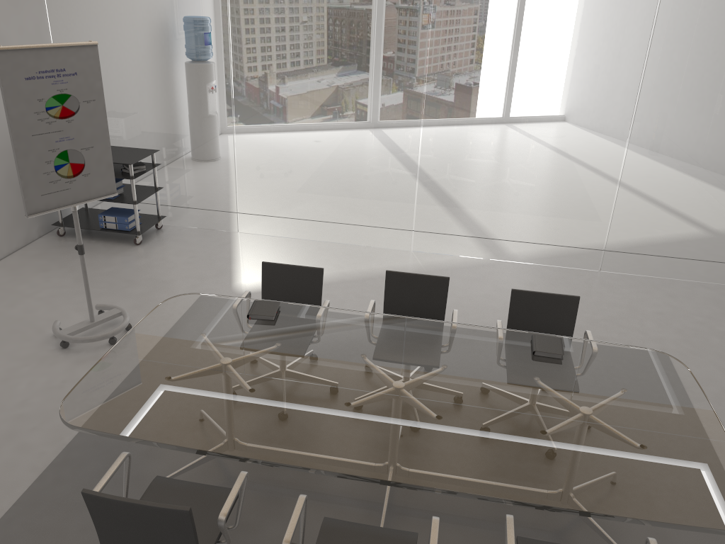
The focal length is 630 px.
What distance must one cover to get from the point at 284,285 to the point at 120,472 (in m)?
1.49

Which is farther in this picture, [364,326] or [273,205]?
[273,205]

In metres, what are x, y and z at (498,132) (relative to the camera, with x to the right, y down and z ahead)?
(1.27, -1.31, 5.86)

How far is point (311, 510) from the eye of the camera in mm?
3296

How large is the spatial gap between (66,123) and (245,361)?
2169mm

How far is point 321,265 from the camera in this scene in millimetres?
6089

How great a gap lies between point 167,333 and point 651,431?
98.5 inches

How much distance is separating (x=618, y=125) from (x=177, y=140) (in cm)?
429

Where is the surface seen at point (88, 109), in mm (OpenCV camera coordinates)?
(-1848, -1097, 4240)

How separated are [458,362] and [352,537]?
1.09m

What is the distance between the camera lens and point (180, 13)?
19.4 ft

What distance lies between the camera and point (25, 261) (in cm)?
591

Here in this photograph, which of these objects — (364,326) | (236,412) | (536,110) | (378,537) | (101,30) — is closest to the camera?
(378,537)

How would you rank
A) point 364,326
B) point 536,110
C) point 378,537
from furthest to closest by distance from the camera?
point 536,110
point 364,326
point 378,537

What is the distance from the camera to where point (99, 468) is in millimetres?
3507

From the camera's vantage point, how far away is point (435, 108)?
587 centimetres

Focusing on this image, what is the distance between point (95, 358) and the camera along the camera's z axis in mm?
4493

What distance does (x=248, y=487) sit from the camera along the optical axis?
3.42 metres

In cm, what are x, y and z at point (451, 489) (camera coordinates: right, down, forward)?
(35, 86, 249)

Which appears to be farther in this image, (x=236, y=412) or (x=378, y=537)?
(x=236, y=412)

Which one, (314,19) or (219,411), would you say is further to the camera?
(314,19)

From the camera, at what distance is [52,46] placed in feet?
12.9

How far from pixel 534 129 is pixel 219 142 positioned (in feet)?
10.2
